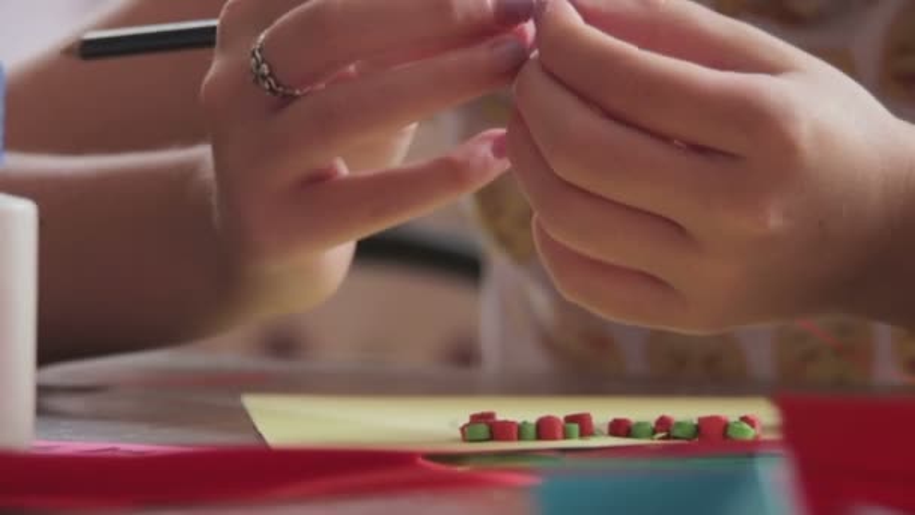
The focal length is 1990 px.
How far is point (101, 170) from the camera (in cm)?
65.4
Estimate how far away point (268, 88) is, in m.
0.561
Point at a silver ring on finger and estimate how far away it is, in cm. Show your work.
Pixel: (268, 74)
Endpoints: (252, 47), (289, 98)
Apparent size = √((289 - 252)² + (98 - 47)²) = 63 px
Real size ≈ 1.8 cm
Distance from the camera = focal length · real size / apparent size = 1990 · 1.8 / 63 = 56.9 cm
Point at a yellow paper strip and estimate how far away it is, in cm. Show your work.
Pixel: (455, 413)
Endpoints: (256, 422), (775, 413)
Apparent size = √((775 - 256)² + (422 - 413)²) = 519 px
Real size ≈ 14.7 cm
Distance from the camera = focal length · real size / apparent size = 1990 · 14.7 / 519 = 56.4 cm
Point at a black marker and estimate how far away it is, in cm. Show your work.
Pixel: (146, 39)
Endpoints: (66, 48), (215, 32)
Apparent size = √((215 - 66)² + (48 - 32)²) = 150 px
Real size ≈ 4.6 cm
Distance from the camera = focal length · real size / apparent size = 1990 · 4.6 / 150 = 61.0 cm
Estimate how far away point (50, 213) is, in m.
0.645
